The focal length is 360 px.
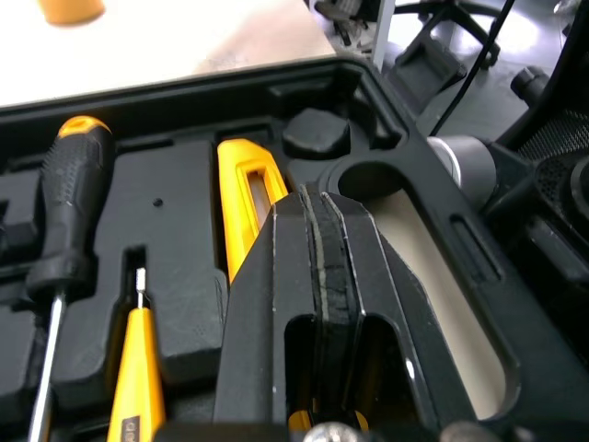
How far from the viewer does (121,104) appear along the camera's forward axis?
0.518 feet

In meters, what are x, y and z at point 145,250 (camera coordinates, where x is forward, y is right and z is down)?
(0.120, -0.049, 0.010)

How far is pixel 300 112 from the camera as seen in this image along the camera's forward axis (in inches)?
6.86

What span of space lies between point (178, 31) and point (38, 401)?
0.270 metres

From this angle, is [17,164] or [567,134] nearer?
[17,164]

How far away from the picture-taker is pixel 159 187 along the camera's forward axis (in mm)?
137

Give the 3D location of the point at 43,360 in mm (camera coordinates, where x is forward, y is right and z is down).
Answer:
(100, -70, 39)

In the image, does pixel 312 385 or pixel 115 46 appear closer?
pixel 312 385

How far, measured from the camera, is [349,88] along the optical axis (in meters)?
0.171

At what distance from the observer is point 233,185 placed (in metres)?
0.133

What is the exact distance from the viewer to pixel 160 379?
9.9cm

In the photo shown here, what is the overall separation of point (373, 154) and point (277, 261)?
3.25 inches

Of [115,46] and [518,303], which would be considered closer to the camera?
[518,303]

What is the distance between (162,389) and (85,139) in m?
0.104

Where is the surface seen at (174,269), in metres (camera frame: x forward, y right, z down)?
(0.115, -0.038, 0.015)

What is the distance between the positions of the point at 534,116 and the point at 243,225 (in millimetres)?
546

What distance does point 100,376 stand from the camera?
9.6 centimetres

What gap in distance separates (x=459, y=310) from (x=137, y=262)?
10.5cm

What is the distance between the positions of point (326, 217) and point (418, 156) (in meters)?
0.072

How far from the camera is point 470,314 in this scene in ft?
0.348

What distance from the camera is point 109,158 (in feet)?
0.490

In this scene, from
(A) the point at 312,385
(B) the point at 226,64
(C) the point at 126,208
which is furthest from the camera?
(B) the point at 226,64

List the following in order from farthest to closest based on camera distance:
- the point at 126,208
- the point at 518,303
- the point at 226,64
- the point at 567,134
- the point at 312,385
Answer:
the point at 567,134 > the point at 226,64 > the point at 126,208 > the point at 518,303 > the point at 312,385
